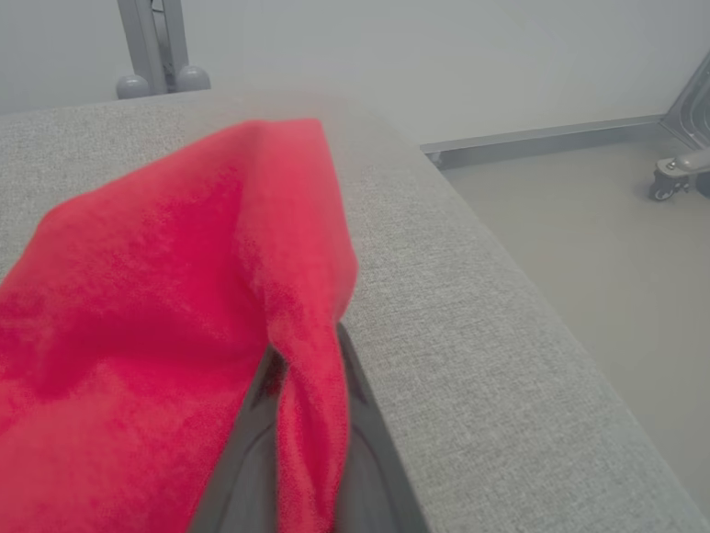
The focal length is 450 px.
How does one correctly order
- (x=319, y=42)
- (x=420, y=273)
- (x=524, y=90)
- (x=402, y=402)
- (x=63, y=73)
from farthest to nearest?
(x=524, y=90) > (x=319, y=42) > (x=63, y=73) > (x=420, y=273) > (x=402, y=402)

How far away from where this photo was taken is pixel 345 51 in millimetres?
618

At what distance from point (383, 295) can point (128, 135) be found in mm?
178

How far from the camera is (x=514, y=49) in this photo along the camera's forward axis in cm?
72.3

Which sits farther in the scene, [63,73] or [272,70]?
[272,70]

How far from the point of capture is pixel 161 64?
0.541 metres

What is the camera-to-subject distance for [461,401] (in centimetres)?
17.1

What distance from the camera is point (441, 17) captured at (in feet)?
2.079

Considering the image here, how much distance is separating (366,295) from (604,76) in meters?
0.836

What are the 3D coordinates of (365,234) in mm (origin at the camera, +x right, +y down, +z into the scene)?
(4, -15, 223)

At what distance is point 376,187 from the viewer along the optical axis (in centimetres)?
25.1

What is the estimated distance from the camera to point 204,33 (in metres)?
0.530

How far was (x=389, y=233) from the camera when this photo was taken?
225 millimetres

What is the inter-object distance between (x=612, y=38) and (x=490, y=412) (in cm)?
82.4

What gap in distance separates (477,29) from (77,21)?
0.526 m

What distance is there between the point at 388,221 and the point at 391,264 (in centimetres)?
2.9

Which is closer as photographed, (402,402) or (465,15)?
(402,402)

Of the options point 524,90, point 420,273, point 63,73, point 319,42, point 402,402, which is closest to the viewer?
point 402,402

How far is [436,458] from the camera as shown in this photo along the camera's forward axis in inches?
6.13

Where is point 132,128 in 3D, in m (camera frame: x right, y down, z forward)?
(-0.133, -0.083, 0.259)

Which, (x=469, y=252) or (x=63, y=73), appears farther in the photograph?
(x=63, y=73)

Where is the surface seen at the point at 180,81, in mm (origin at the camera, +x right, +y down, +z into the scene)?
(-223, -236, 558)

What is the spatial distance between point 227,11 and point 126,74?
147mm
